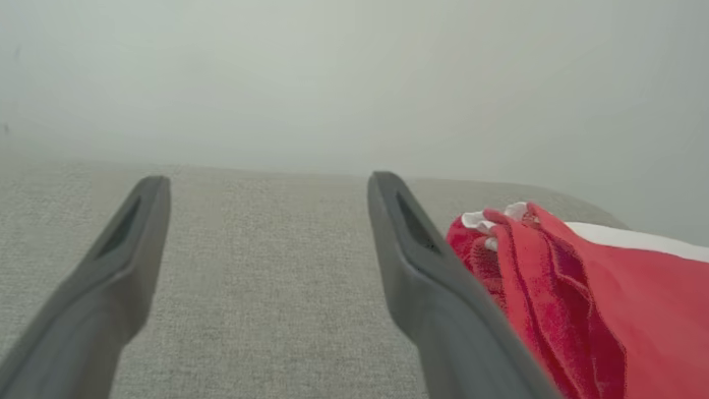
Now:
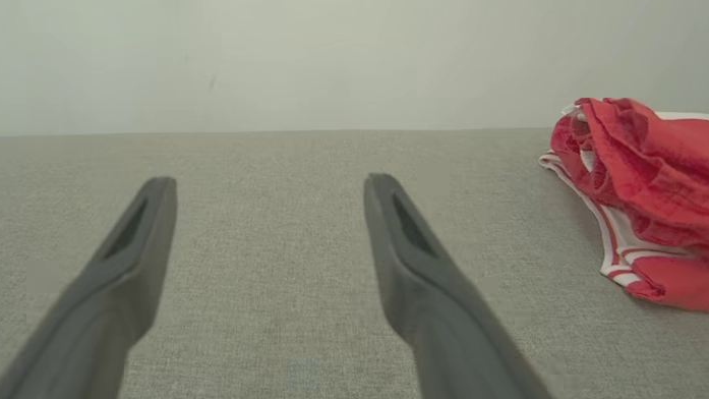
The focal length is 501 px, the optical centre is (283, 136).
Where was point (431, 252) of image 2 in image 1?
on the gripper
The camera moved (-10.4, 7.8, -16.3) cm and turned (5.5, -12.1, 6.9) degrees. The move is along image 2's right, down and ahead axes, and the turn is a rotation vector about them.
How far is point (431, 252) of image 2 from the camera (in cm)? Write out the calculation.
Match in image 1: it moves with the camera, so can't triangulate
Depth by eye ~ 8.4 cm
